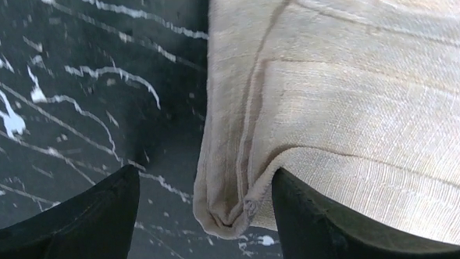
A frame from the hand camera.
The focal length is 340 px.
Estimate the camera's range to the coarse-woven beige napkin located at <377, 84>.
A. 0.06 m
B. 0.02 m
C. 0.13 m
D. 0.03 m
C. 0.13 m
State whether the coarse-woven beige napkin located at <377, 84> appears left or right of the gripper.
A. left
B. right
B. right
